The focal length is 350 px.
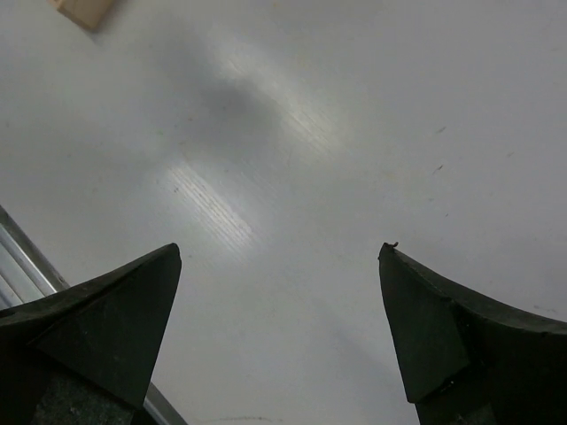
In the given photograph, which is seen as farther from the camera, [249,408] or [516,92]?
[249,408]

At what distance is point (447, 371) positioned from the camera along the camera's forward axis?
84mm

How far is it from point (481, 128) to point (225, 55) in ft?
0.88

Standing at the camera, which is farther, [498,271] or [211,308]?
[211,308]

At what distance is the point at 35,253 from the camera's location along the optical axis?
1.416ft

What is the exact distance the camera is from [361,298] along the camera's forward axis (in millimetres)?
332

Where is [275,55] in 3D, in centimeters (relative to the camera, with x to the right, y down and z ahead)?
(-1.6, -16.2, 36.1)

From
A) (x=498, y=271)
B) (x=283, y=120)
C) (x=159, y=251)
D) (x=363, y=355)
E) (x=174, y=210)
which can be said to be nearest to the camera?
(x=159, y=251)

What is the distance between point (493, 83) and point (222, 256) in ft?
1.01

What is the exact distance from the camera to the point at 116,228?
40.3 cm

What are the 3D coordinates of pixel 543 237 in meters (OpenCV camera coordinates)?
(0.218, 0.023, 0.296)

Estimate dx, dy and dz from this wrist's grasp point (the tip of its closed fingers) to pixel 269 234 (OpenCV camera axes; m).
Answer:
(-0.016, 0.005, 0.208)

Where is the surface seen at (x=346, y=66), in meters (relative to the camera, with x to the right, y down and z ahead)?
(0.056, -0.142, 0.343)

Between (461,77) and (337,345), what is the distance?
277 mm

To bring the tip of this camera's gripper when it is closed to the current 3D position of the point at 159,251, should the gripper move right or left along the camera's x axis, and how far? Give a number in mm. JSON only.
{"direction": "left", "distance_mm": 45}

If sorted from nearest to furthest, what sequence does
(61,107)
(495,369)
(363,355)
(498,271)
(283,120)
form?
(495,369) → (498,271) → (363,355) → (283,120) → (61,107)

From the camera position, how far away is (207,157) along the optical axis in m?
0.38

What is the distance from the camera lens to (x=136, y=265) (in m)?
0.12

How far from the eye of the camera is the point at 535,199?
299 millimetres

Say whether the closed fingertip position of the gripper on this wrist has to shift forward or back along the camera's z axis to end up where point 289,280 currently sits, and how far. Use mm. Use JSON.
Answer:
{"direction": "forward", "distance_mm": 201}

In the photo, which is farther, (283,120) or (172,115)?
(172,115)

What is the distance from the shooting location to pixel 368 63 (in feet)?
1.11

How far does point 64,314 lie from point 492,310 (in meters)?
0.10

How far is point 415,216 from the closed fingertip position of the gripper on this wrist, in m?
0.21

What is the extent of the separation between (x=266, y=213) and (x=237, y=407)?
8.07 inches

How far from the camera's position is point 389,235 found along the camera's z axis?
32.8 cm

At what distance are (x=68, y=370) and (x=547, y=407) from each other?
3.69 inches
